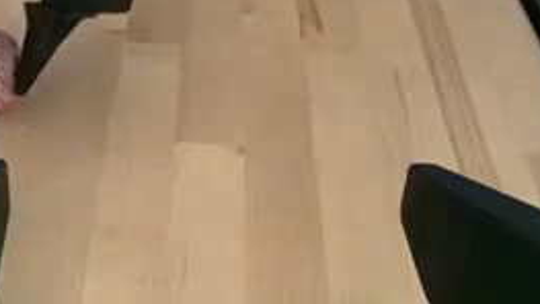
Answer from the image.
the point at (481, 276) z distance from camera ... 3.7 inches.
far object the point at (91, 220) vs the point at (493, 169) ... The point at (493, 169).
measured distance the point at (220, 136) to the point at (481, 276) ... 15.1 inches.
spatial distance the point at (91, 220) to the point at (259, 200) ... 4.3 inches.
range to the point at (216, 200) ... 17.2 inches.
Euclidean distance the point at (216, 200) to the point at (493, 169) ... 7.4 inches.
